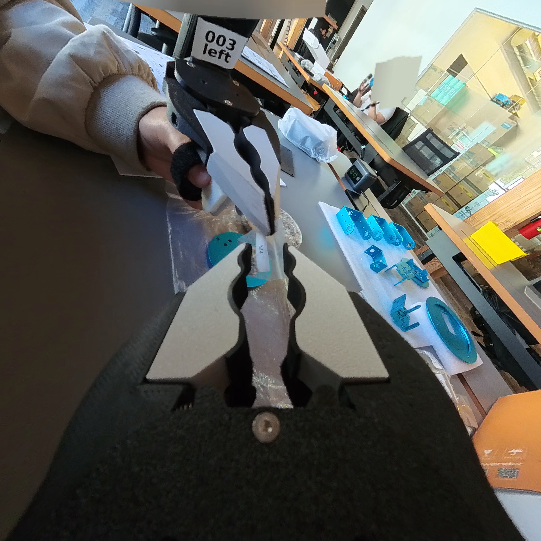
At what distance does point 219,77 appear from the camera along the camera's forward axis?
7.60 inches

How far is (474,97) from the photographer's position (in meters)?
3.467

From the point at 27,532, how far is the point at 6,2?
41.6 cm

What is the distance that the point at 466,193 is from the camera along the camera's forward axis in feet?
11.359

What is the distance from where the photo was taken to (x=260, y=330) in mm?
230

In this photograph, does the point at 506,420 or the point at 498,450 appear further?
the point at 506,420

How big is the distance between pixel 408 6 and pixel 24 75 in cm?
694.5

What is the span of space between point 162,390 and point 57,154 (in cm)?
29.1

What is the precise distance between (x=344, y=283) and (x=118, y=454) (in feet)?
1.125

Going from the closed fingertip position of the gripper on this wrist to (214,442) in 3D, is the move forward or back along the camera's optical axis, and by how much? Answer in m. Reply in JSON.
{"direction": "back", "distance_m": 0.105}

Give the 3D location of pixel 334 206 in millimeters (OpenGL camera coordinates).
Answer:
(145, 146, -516)

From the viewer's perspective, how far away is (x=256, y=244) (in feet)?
0.529

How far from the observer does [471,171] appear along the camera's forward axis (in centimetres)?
343.2

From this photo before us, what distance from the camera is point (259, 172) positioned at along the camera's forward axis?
16.7 centimetres

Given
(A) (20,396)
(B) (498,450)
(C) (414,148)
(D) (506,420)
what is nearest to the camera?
(A) (20,396)

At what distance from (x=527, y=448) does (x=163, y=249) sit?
1.359ft

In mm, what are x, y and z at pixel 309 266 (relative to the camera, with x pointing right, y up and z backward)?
(19, 2, -111)

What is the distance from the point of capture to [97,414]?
2.18 inches

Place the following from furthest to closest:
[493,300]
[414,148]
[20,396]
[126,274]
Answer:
[414,148]
[493,300]
[126,274]
[20,396]

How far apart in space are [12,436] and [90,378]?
0.038 m

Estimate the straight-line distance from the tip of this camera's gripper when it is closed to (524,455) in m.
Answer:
0.319

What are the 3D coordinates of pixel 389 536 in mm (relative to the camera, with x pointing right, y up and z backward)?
(19, -43, -36)

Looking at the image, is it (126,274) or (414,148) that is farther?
(414,148)

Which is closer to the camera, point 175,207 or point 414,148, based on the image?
point 175,207

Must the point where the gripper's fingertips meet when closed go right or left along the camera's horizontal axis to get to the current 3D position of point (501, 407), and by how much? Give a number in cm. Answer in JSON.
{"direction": "right", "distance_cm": 35.5}

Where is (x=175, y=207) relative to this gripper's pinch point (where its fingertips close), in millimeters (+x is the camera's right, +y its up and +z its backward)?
(-111, 59, -116)

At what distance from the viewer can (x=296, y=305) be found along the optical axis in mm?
105
